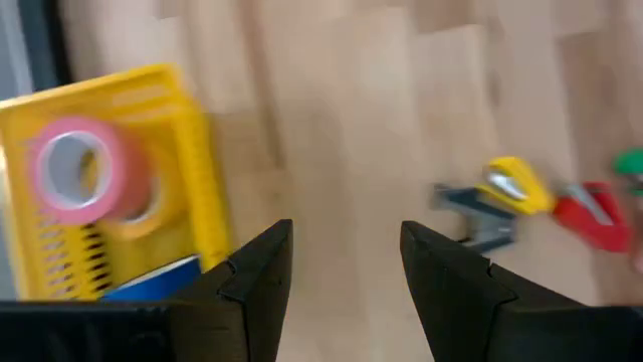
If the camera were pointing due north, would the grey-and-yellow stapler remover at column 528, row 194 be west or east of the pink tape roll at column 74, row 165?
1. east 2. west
1. east
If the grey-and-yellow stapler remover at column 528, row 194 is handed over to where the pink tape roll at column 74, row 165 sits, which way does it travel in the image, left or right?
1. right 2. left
2. left
